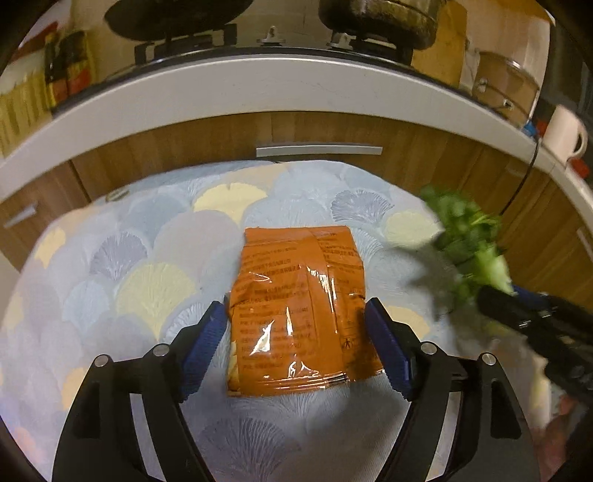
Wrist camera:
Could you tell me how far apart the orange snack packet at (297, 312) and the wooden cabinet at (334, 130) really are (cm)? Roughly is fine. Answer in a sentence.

The wooden cabinet at (334, 130) lies at a distance from the orange snack packet at (297, 312) of about 19 centimeters.

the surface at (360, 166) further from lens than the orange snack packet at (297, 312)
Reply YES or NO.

YES.

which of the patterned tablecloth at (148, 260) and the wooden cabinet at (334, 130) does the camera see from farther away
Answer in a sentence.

Between the patterned tablecloth at (148, 260) and the wooden cabinet at (334, 130), the more distant from the lens is the wooden cabinet.

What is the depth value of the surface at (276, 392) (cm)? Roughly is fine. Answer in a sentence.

Relative to the camera, the surface at (276, 392) sits at a depth of 9 centimeters.

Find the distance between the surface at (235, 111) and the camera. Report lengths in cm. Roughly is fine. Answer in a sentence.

The camera is separated from the surface at (235, 111) by 17 centimeters.

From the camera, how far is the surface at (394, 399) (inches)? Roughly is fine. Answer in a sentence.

From where the picture was taken, the surface at (394, 399) is about 4 inches away.

